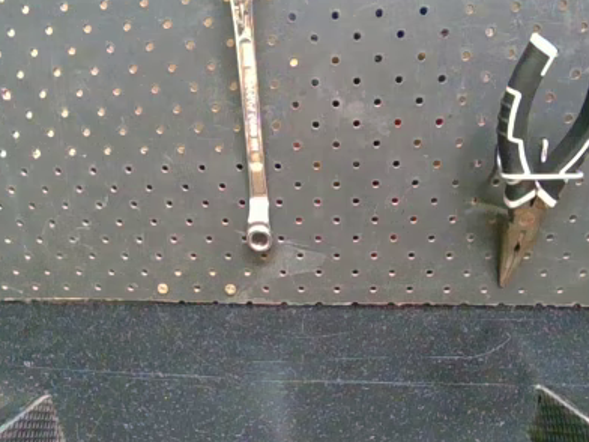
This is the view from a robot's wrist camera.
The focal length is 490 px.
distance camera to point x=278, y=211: 13.4 inches
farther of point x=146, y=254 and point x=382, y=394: Point x=146, y=254
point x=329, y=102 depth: 12.4 inches
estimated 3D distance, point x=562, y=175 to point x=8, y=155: 14.4 inches
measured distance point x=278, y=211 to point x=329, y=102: 3.2 inches
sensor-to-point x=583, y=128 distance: 10.8 inches
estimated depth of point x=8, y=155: 13.4 inches
